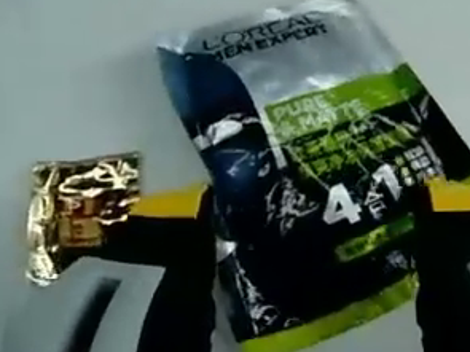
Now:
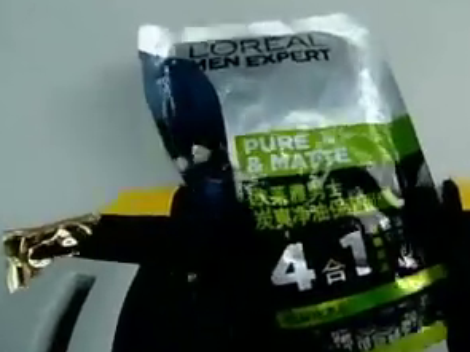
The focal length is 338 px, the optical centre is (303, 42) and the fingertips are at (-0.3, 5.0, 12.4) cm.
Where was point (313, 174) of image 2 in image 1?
[338, 125]
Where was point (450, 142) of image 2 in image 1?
[461, 113]
